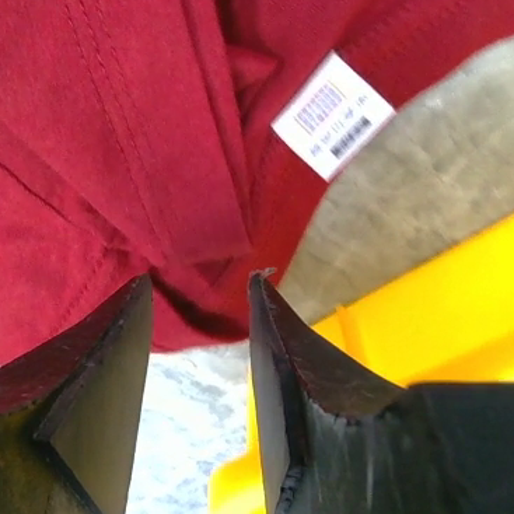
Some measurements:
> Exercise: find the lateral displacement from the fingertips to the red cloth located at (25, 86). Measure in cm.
4.1 cm to the left
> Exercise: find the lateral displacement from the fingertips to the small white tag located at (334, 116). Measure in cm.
3.5 cm to the right
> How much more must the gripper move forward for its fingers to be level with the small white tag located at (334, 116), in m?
0.032 m
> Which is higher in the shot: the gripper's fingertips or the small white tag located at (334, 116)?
the small white tag located at (334, 116)
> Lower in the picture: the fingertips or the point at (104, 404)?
the point at (104, 404)
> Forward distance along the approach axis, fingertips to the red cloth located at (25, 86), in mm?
26 mm
